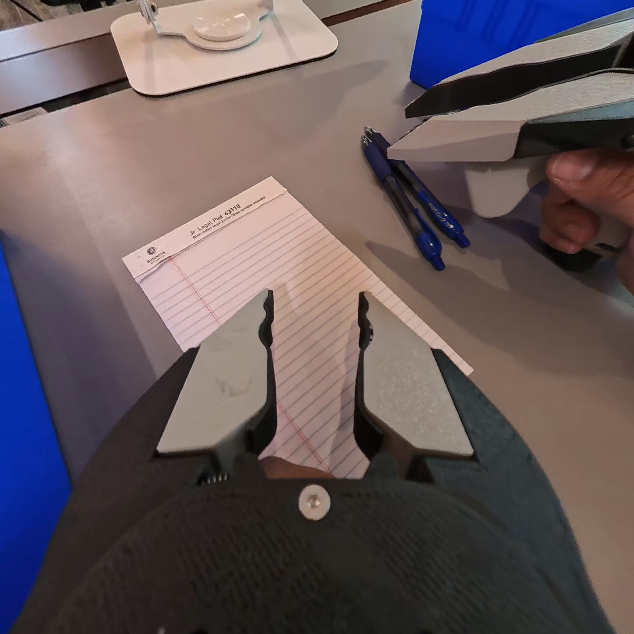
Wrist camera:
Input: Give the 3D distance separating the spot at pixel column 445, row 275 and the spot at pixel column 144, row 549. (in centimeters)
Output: 19.9cm
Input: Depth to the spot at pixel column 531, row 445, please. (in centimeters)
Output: 14.6cm
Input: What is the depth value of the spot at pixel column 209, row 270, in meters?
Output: 0.186m
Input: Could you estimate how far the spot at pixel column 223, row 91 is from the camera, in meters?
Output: 0.265m
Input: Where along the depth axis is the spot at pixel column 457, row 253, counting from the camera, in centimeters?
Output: 19.5cm
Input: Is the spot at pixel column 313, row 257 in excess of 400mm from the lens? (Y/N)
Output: N
